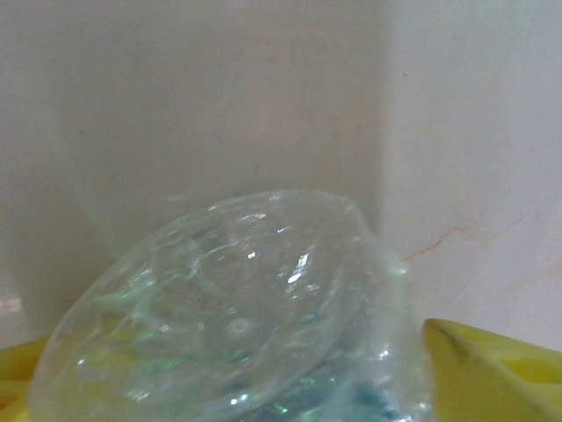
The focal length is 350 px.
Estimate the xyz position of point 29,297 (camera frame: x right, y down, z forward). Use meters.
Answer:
(-0.059, 0.020, 0.080)

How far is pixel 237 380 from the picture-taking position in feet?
0.290

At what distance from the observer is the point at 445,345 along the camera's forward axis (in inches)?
3.26

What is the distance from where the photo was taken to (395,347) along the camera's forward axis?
0.120 metres

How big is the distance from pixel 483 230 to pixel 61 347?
0.131 meters

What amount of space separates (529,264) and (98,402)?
0.156 metres

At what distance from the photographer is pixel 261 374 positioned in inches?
3.57

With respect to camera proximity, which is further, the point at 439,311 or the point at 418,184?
the point at 439,311

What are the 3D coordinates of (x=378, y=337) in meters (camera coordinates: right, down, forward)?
(0.033, 0.042, 0.115)

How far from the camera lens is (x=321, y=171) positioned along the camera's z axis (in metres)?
0.092

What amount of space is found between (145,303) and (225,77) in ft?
0.182

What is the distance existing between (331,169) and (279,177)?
0.015m

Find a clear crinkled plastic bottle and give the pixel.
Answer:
(237, 290)

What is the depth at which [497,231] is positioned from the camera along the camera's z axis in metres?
0.124

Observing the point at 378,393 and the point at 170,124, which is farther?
the point at 378,393

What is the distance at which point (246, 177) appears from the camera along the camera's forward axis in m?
0.086

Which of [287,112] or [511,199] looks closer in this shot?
[287,112]

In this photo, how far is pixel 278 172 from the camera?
0.088 meters
